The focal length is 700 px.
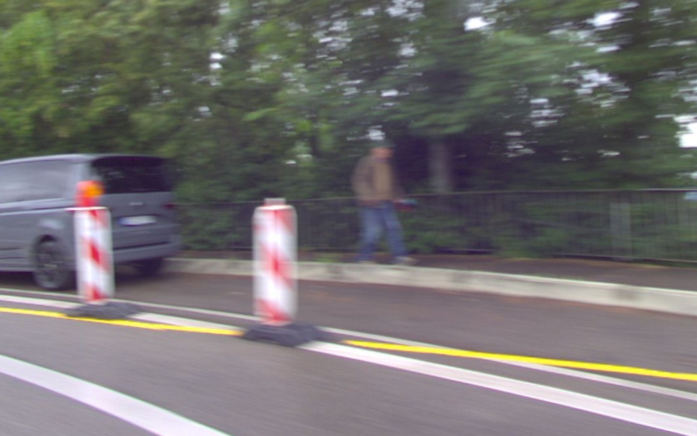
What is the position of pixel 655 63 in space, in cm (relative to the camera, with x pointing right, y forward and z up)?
(396, 884, 194)

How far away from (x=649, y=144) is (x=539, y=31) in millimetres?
2158

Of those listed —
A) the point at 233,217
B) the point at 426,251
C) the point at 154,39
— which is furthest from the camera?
the point at 233,217

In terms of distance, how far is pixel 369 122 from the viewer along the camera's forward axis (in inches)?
421

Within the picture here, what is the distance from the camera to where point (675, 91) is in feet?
28.6

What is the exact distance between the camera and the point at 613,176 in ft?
31.8

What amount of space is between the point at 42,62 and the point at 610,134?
12742 mm

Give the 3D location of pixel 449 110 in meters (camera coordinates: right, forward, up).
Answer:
(1.40, 9.52, 1.44)

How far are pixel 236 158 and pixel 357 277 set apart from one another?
6605 mm

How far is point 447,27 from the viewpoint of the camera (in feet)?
29.4

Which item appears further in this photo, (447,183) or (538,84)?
(447,183)

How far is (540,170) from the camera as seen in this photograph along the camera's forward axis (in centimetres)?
1038

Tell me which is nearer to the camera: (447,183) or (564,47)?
(564,47)

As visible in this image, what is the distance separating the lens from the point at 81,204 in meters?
7.66

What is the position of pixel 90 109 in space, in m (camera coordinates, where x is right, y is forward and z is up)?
(-5.88, 15.74, 2.41)

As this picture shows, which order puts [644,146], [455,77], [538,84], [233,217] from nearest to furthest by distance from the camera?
[538,84] < [644,146] < [455,77] < [233,217]

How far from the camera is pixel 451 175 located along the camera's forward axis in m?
12.0

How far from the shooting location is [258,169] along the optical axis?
47.3 feet

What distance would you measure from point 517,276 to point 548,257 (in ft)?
5.35

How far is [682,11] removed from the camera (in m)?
8.11

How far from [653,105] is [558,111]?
1.44m

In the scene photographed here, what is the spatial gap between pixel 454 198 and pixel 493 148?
121 cm

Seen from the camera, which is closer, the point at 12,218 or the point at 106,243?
the point at 106,243
